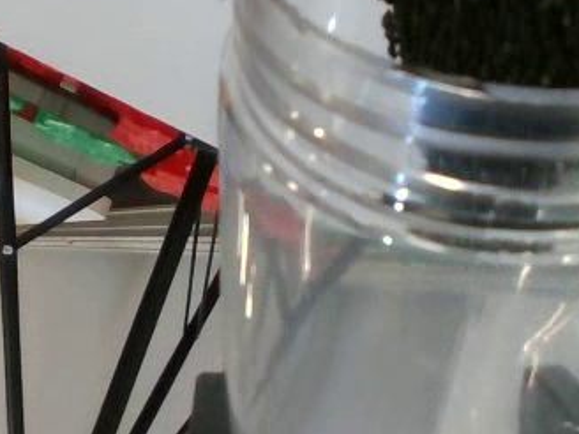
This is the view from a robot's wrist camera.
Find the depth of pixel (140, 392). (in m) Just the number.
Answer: 1.550
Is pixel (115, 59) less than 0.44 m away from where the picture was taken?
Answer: No
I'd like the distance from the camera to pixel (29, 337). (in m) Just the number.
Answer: 2.327
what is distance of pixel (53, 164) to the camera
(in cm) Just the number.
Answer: 133.1
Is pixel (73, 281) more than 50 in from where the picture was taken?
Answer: Yes
